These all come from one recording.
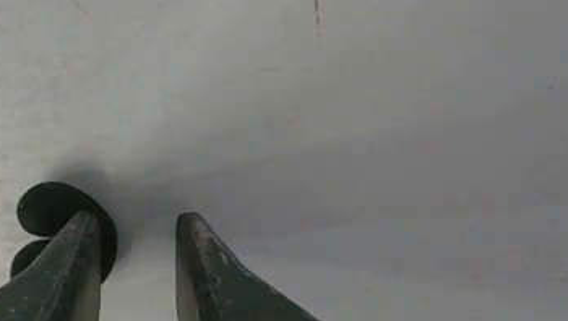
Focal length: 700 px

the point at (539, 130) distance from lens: 6 inches
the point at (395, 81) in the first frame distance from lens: 6 inches
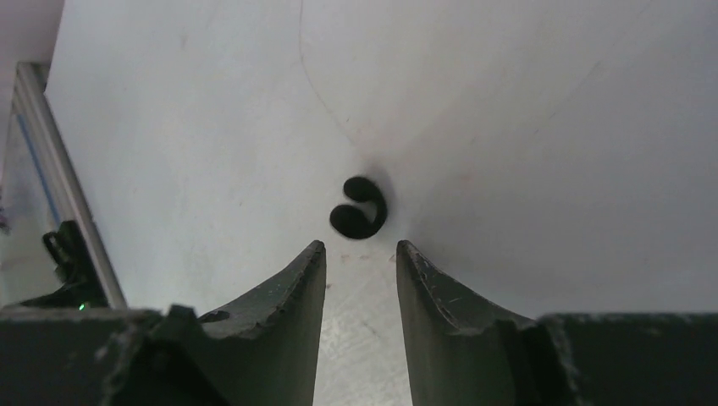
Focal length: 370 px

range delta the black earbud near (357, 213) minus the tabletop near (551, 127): 2 inches
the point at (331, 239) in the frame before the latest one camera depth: 6 inches
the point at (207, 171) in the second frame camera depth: 9 inches
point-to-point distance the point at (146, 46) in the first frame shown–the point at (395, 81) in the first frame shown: 2 inches
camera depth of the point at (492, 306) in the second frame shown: 3 inches
